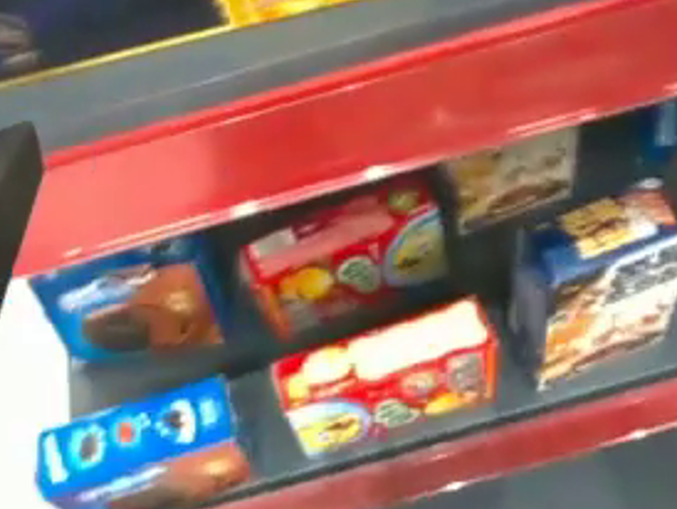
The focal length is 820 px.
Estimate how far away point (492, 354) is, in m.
0.552
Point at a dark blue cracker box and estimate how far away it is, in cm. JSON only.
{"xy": [137, 458], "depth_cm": 53.4}
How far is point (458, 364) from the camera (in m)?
0.548
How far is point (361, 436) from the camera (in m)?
0.583
